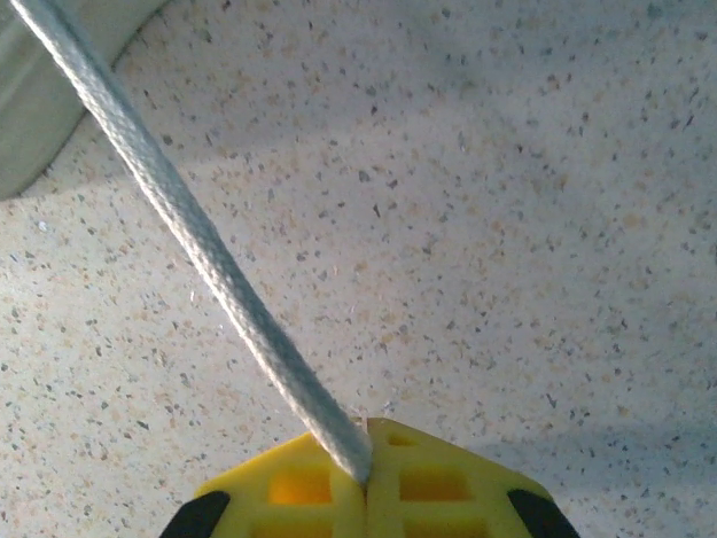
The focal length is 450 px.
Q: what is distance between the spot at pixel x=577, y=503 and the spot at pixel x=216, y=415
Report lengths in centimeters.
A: around 13 centimeters
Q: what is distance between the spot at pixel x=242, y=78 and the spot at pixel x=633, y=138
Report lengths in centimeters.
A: around 12 centimeters
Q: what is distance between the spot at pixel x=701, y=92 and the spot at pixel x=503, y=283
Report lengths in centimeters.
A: around 8 centimeters
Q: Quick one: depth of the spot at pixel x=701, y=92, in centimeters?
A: around 13 centimeters
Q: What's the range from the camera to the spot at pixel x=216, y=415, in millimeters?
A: around 171 millimeters
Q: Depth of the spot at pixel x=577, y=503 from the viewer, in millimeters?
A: around 152 millimeters
